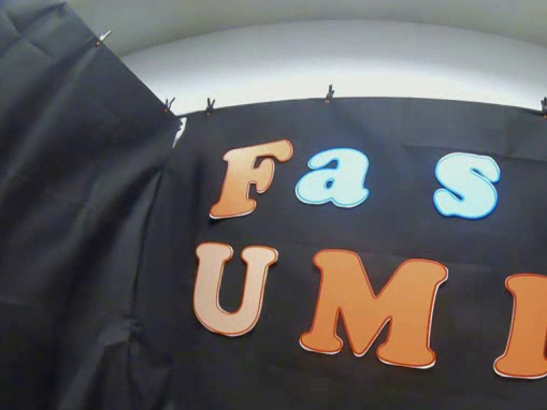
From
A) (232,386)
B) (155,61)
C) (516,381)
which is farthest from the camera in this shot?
(155,61)

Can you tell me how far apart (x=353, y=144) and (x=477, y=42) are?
160.6 cm

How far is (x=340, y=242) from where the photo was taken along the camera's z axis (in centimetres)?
101.2

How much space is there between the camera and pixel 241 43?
2415 mm

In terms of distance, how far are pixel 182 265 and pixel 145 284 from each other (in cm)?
19.0

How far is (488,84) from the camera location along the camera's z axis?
5.408 ft

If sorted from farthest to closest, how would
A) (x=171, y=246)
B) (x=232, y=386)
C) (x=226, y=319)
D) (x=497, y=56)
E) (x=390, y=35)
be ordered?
(x=390, y=35), (x=497, y=56), (x=171, y=246), (x=226, y=319), (x=232, y=386)

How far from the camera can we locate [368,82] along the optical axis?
1609 millimetres

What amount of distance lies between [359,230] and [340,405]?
57.2cm

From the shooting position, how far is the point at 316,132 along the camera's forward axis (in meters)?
1.32

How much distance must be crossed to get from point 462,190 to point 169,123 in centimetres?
136.5

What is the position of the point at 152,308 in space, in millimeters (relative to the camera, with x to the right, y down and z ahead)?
(-477, 407, 1230)

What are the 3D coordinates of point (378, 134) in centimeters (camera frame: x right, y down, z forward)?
(35.2, -29.8, 119.8)

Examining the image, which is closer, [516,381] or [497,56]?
[516,381]

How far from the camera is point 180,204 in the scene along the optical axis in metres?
1.41

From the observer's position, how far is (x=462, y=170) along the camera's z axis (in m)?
0.98

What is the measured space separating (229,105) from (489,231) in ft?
4.65

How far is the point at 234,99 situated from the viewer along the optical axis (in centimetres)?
185.9

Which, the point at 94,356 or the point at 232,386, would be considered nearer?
the point at 232,386

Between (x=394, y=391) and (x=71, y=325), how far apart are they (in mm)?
1104

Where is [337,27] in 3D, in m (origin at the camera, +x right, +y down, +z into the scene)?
(0.329, -1.502, 2.225)

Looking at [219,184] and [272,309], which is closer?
[272,309]

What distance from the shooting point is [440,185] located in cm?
98.3
